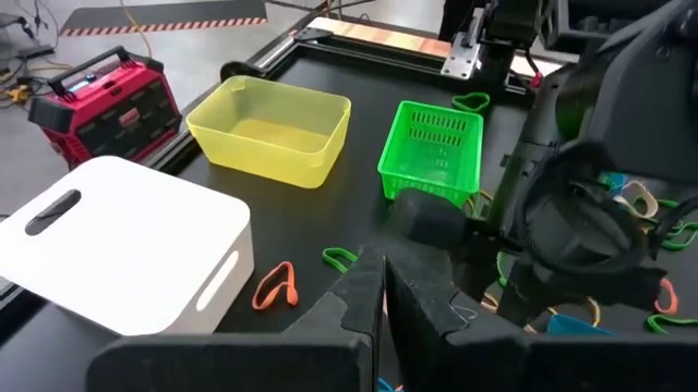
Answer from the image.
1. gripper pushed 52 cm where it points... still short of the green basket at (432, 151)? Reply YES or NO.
NO
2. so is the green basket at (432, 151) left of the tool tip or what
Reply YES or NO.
NO
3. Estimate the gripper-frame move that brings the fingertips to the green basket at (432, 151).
right by 10.2 cm; down by 5.3 cm; forward by 39.9 cm
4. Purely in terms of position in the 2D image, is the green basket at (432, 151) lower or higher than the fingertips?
higher
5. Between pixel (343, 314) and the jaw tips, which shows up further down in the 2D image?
pixel (343, 314)
